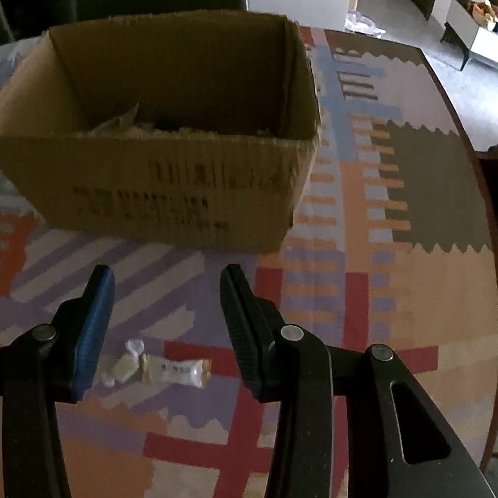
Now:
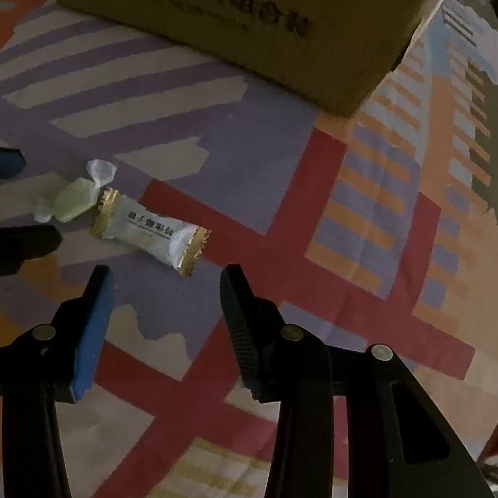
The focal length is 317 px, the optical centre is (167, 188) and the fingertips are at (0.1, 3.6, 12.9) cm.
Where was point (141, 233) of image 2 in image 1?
[172, 375]
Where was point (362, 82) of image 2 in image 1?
[276, 236]
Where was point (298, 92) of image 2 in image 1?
[238, 249]
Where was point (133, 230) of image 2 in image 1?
[166, 374]
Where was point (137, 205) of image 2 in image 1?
[164, 360]
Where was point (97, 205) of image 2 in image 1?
[140, 367]
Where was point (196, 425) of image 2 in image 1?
[247, 467]
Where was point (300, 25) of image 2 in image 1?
[223, 225]
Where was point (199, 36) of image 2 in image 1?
[160, 236]
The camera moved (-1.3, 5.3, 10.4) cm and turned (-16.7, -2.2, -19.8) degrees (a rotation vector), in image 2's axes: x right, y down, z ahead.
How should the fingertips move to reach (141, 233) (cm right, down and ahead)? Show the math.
In image 1: (172, 375)
Lens distortion: too large to triangulate
Depth ≈ 15.3 cm
Right of the camera = (x − centre x) × depth ÷ focal length = (141 − 167) × 15.3 ÷ 317 = -1.3 cm
Down from the camera = (y − centre y) × depth ÷ focal length = (233 − 188) × 15.3 ÷ 317 = 2.2 cm
From the fingertips = (right, down, depth) − fingertips = (-1.3, 2.2, 15.3) − (0.1, 3.6, 12.9) = (-1.4, -1.4, 2.4) cm
Between the fingers? no
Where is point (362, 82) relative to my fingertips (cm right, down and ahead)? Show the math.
In image 1: (276, 236)
Lens distortion: too large to triangulate
Depth ≈ 13.4 cm
Right of the camera ≈ 10.1 cm
Down from the camera ≈ -5.4 cm
From the fingertips = (right, down, depth) − fingertips = (10.1, -5.4, 13.4) − (0.1, 3.6, 12.9) = (10.0, -9.0, 0.5) cm
Between the fingers? no
